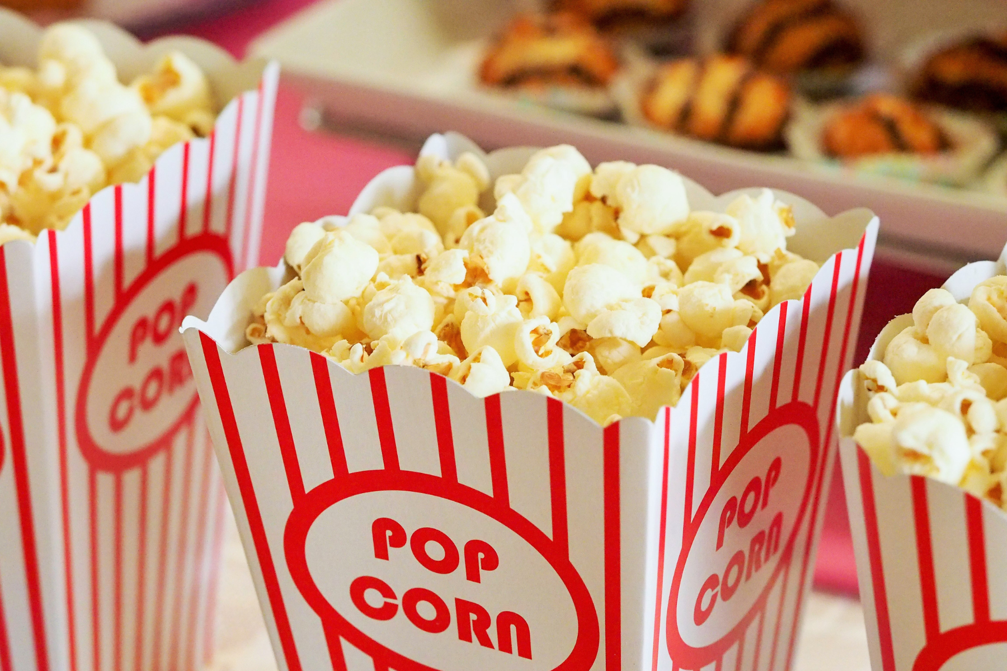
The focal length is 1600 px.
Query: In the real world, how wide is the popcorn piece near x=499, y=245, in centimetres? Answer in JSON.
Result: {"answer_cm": 1.6}
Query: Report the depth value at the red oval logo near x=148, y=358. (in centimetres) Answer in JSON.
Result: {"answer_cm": 33.3}
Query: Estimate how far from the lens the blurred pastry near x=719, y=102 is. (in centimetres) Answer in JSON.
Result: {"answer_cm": 49.1}
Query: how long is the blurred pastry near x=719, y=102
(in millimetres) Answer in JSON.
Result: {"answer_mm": 45}
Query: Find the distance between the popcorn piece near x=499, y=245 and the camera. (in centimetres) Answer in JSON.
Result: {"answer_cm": 28.7}
